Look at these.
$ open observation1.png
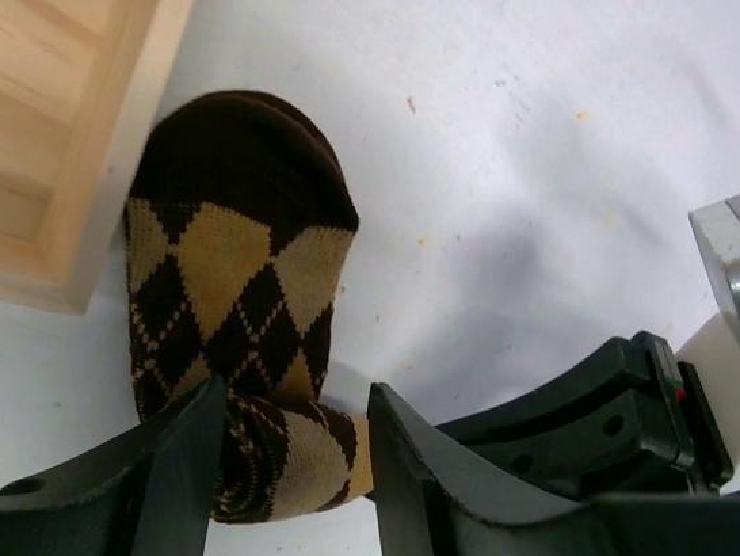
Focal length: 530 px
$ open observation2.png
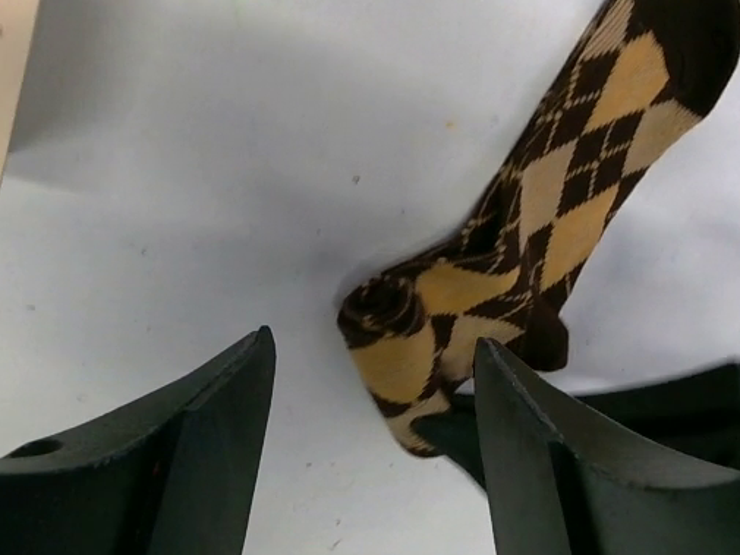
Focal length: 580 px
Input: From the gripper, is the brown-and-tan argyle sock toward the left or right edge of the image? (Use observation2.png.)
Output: Right
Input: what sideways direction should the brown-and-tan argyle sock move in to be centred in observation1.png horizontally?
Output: Right
